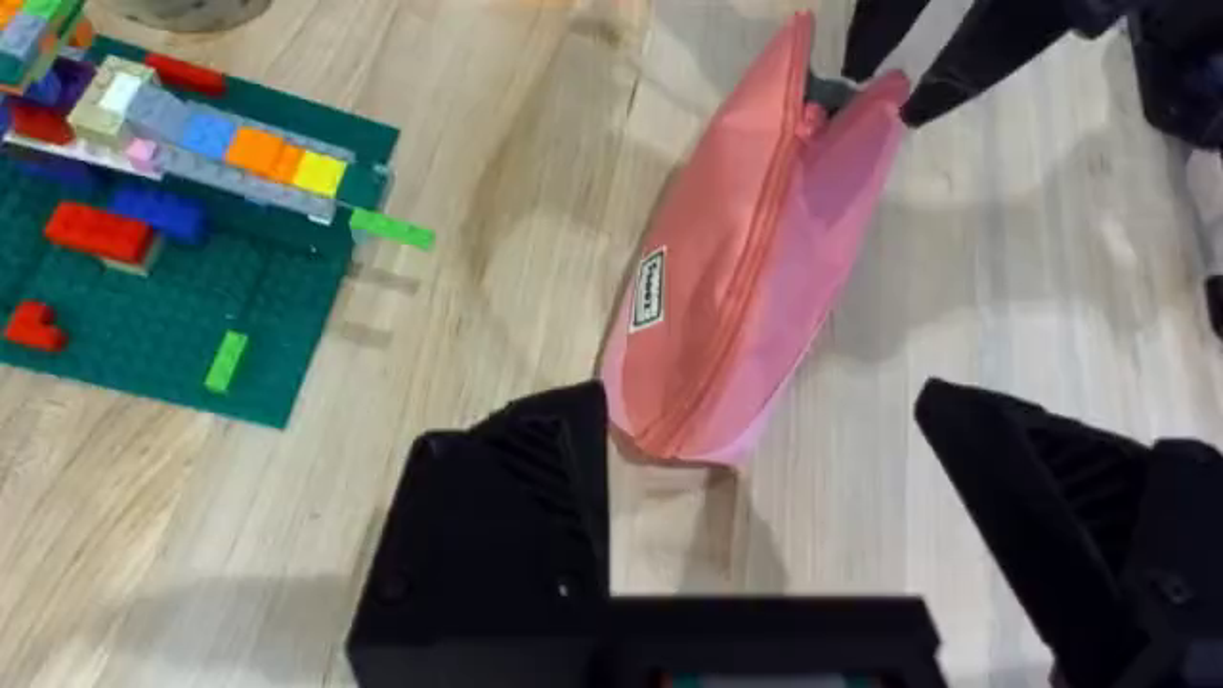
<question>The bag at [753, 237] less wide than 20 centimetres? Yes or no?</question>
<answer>yes</answer>
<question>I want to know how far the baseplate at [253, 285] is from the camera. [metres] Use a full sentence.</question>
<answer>The depth of the baseplate at [253, 285] is 0.300 metres.</answer>
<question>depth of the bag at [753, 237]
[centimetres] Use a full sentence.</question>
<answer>From the lens, the bag at [753, 237] is about 27.0 centimetres away.</answer>
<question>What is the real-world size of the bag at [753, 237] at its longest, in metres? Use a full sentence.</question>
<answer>Tip to tip, the bag at [753, 237] measures about 0.165 metres.</answer>
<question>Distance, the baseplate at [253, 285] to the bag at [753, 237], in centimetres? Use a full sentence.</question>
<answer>As the crow flies, the baseplate at [253, 285] to the bag at [753, 237] is 21.2 centimetres.</answer>
